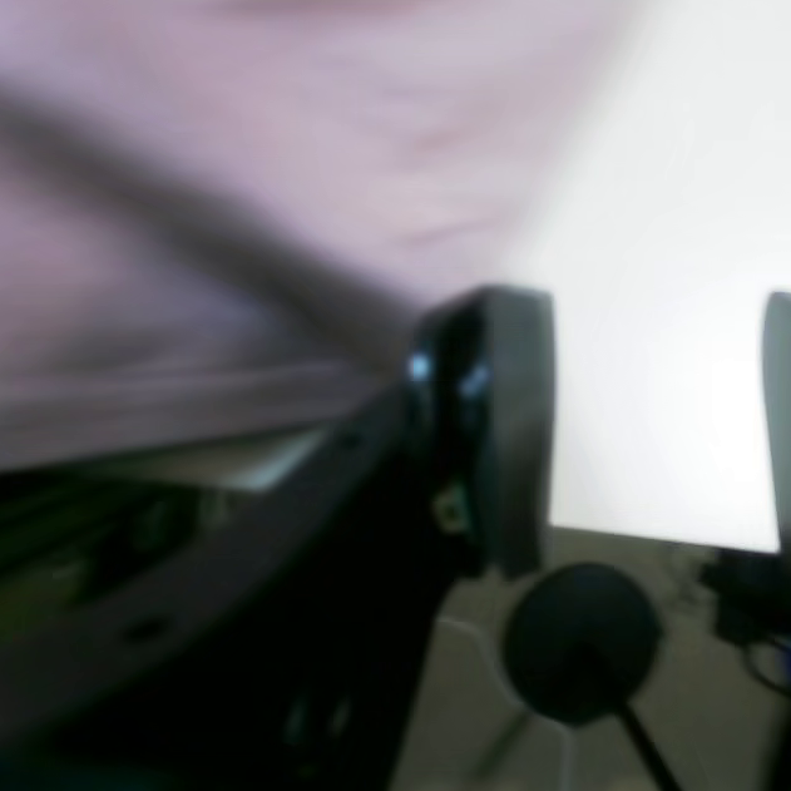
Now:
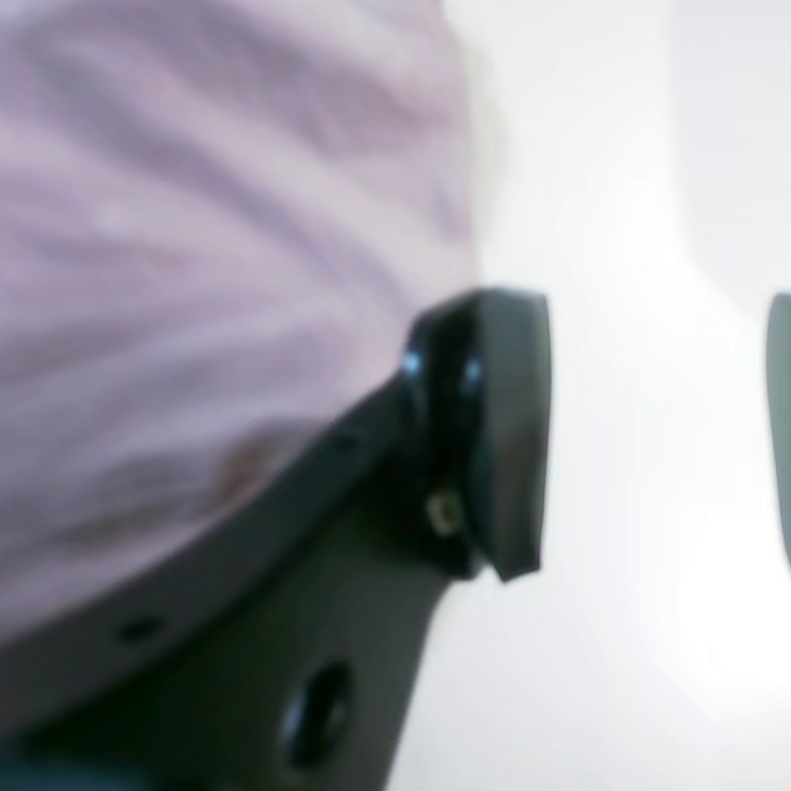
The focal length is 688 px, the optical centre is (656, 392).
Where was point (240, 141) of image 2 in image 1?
out of view
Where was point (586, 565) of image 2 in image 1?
[692, 128]
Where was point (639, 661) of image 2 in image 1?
[737, 246]
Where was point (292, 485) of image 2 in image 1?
on the gripper
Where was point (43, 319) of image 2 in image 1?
out of view
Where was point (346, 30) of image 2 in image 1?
out of view
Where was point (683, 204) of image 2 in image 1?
out of view
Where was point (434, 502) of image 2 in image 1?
on the gripper
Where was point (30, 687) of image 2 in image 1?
on the gripper
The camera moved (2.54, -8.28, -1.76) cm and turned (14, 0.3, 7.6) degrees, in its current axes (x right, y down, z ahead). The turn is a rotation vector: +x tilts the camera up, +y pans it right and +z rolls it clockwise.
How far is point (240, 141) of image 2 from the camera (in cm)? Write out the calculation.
Same point in image 1: out of view, so can't triangulate
Depth ≈ 21.9 cm
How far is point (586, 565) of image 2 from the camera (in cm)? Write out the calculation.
Same point in image 1: (692, 128)
Lens distortion: small
Without the rotation = (692, 128) rotated by (-14, -0.3, -7.6) degrees = (664, 305)
Parallax in y = 305 - 565 = -260 px
Pixels from centre = 305 - 392 = -87 px
Depth = (focal length · move down - pixels from centre · move ahead) / parallax = (688 · (-8.28) - (-87) · (-1.76)) / (-260) = (-5696.64 - 153.12) / (-260) = -5849.76 / (-260) = 22.5 cm
